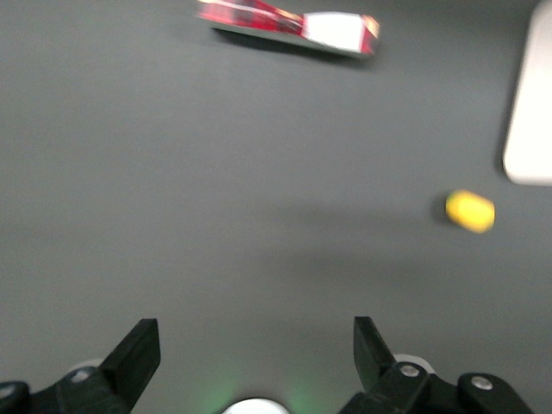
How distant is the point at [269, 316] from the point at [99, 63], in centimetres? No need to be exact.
49 cm
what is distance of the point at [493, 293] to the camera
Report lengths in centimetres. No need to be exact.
59 cm
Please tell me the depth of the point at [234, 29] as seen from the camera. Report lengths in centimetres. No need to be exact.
45 cm
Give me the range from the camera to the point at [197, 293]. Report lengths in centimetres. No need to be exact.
59 cm
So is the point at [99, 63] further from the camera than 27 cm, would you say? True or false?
True
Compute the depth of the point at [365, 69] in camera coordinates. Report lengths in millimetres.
489 mm
